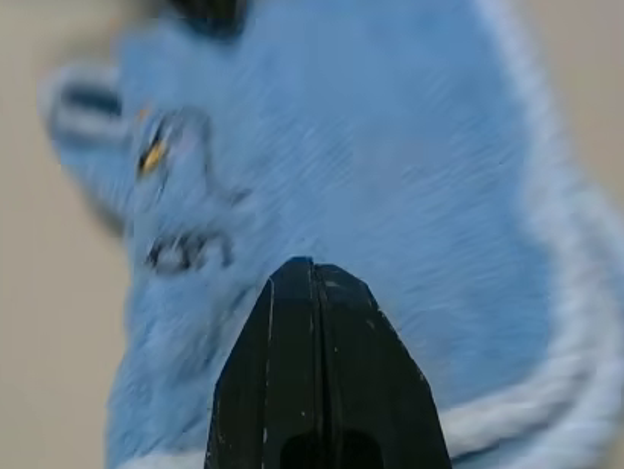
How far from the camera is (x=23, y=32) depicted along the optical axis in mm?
207

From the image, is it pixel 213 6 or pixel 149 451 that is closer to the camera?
pixel 149 451

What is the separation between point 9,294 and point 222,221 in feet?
0.212

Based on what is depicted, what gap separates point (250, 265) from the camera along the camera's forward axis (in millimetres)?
128

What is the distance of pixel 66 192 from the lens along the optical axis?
0.559 ft

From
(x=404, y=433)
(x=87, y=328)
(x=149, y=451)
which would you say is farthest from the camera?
(x=87, y=328)

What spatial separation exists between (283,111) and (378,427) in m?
0.096

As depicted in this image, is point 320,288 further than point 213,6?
No

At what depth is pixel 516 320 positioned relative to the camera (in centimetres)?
12.6

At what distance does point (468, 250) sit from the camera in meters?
0.135

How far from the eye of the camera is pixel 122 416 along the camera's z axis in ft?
0.365

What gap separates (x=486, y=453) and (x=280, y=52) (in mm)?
112

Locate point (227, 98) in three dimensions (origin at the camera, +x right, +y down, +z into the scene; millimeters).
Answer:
(-22, -35, 154)

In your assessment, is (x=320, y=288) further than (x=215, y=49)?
No

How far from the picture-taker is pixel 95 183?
148mm

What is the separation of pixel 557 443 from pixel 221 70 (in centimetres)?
11.6

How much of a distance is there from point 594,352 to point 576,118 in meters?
0.105

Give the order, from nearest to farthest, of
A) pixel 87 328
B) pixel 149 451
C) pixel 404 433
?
1. pixel 404 433
2. pixel 149 451
3. pixel 87 328

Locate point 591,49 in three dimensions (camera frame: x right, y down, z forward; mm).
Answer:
(99, -66, 226)

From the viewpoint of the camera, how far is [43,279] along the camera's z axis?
153 millimetres

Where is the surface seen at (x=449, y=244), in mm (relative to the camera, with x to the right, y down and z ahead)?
(30, 2, 136)

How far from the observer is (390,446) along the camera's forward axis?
75mm
